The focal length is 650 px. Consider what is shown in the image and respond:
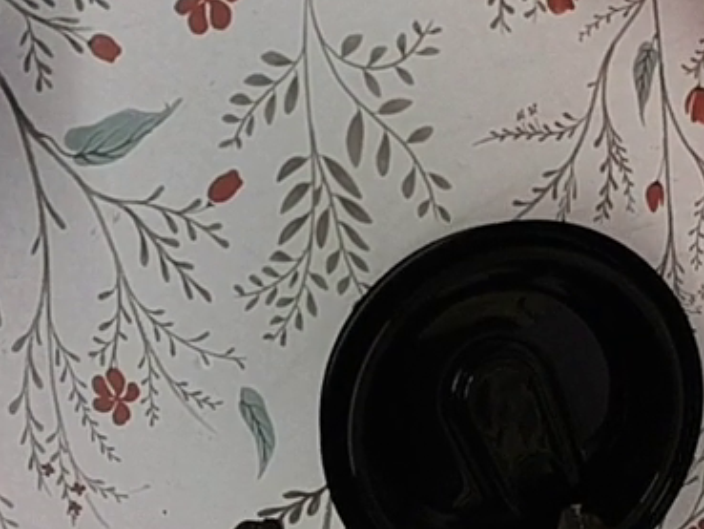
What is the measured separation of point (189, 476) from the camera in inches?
6.53

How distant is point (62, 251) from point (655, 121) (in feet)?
0.538

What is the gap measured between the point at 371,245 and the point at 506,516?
0.247ft

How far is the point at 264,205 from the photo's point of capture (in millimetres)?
161

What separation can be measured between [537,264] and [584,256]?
0.011 meters

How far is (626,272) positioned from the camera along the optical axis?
0.455 feet

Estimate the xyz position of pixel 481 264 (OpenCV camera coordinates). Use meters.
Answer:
(0.028, 0.000, 0.137)

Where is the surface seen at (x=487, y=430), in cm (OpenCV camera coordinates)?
(3.2, 4.0, 15.1)

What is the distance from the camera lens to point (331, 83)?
0.521 ft

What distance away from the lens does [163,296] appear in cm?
16.1

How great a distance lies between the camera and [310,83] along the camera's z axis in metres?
0.159

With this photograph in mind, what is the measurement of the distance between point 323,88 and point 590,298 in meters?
0.083

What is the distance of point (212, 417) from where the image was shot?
16.5 cm

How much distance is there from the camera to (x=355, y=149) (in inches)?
6.32

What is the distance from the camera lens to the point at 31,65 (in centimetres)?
15.4

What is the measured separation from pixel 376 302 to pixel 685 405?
79mm

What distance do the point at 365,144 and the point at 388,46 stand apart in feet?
0.085

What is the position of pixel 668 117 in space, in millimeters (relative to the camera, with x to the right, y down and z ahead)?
(89, -41, 164)
